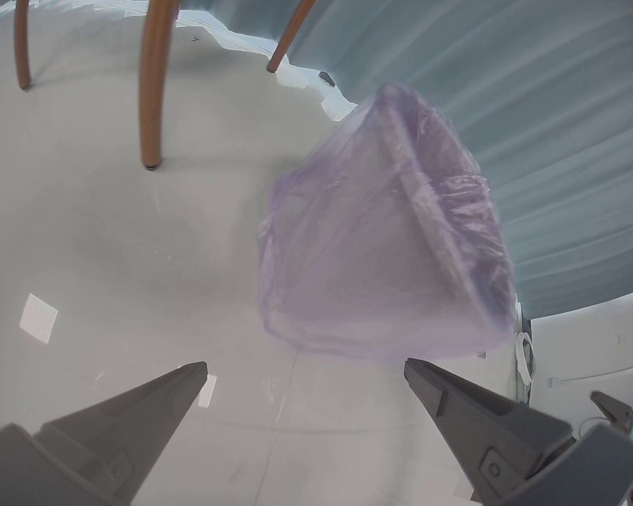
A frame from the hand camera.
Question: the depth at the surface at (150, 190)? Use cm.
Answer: 23.6 cm

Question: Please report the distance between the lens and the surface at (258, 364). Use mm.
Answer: 278 mm

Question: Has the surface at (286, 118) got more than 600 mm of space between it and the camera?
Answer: no

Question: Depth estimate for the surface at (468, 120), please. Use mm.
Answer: 490 mm

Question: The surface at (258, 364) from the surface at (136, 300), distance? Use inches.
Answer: 7.4 in

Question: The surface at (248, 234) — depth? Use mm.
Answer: 301 mm

